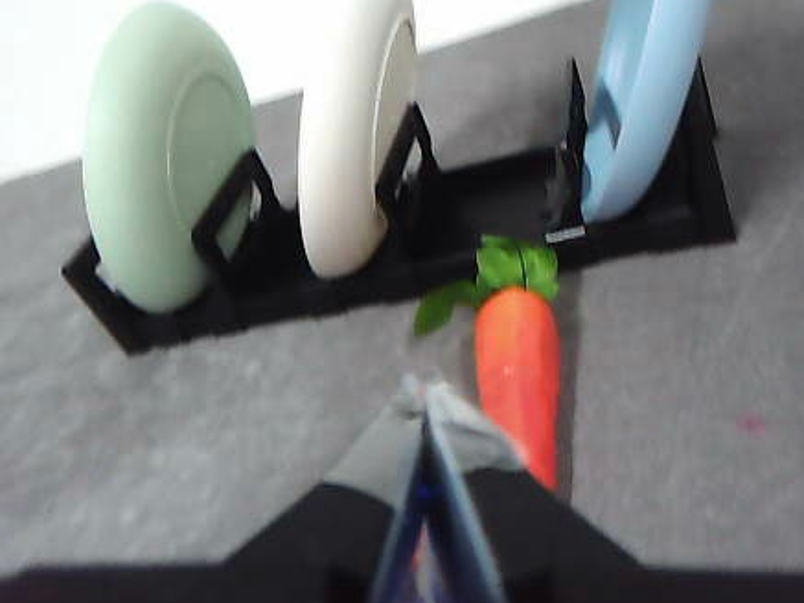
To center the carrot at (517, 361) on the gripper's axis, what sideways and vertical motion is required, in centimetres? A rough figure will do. The alignment correction needed for the carrot at (517, 361) in gripper coordinates is 4 cm right and 11 cm down.
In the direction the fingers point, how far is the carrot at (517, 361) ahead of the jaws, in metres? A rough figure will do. Counting only the direction the gripper points, the carrot at (517, 361) is ahead of the jaw tips by 0.21 m.
